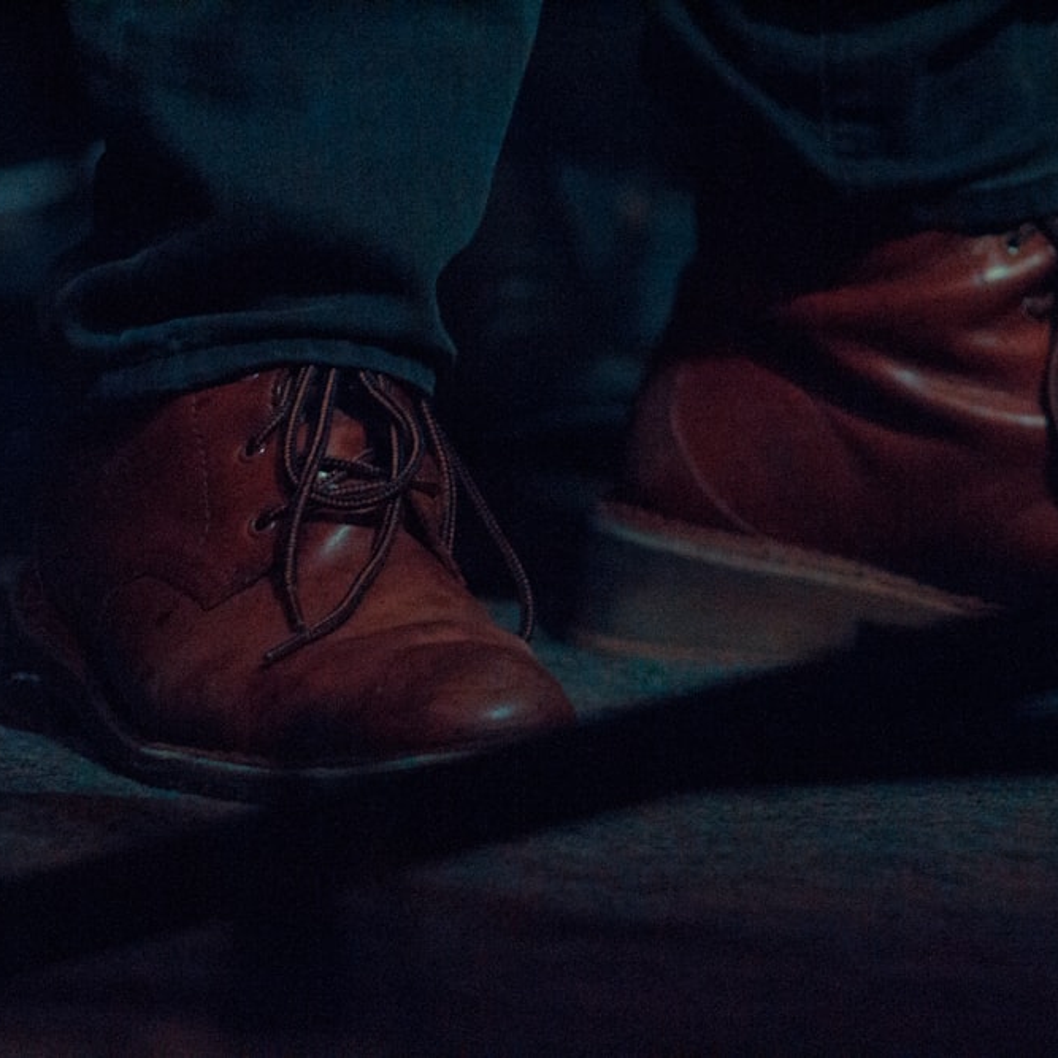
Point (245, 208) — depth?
0.93 metres

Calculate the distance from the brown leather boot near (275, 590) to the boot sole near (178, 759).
0.07 metres

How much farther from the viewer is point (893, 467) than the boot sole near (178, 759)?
0.19 metres

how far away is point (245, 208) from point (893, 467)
0.35 metres

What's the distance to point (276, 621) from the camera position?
0.94 metres

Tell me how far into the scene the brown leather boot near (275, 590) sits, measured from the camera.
0.95 metres

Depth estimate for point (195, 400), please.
0.97 metres

